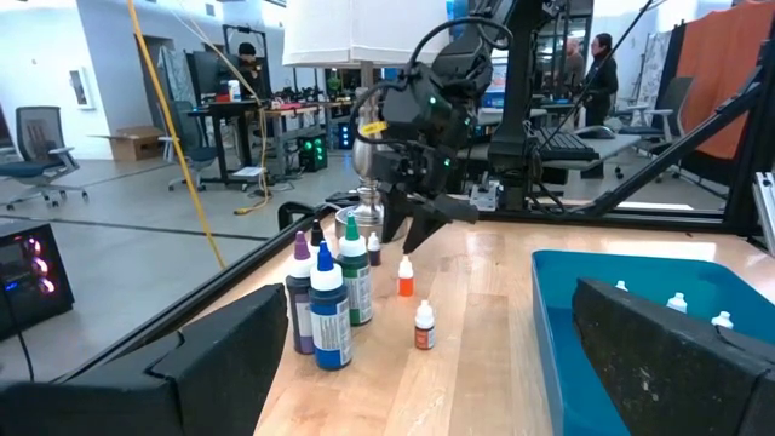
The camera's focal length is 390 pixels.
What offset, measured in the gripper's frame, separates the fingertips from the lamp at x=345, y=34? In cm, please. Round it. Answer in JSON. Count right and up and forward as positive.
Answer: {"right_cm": -7, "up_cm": 11, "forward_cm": 42}
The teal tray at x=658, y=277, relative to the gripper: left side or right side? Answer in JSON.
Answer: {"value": "right"}
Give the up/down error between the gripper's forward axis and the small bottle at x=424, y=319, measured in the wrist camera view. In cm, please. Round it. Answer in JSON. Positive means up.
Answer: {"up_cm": -16}
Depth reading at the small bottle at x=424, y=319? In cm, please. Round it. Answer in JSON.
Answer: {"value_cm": 38}
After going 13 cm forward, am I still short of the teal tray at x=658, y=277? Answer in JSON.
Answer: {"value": true}
